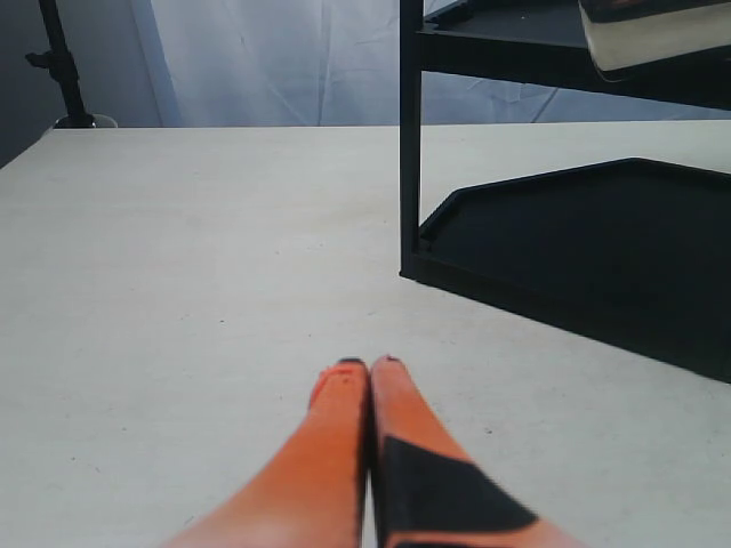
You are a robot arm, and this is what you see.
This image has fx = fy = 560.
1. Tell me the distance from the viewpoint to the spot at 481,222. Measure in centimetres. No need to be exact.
Its depth is about 48 centimetres.
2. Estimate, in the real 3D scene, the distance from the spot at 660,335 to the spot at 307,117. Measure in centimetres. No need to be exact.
62 centimetres
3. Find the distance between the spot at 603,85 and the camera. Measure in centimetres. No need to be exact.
Approximately 29 centimetres.
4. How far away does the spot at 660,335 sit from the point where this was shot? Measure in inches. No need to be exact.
Depth: 14 inches.
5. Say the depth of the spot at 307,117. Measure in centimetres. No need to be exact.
85 centimetres or so.
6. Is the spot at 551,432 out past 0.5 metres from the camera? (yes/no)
no
